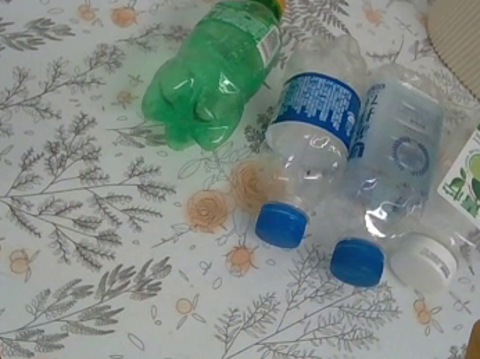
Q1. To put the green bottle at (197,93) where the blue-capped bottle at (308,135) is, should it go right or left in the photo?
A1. right

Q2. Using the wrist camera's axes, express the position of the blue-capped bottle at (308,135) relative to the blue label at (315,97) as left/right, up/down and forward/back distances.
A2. left by 0.6 centimetres, then down by 2.5 centimetres, then back by 1.0 centimetres

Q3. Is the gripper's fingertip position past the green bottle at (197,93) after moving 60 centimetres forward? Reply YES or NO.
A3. YES

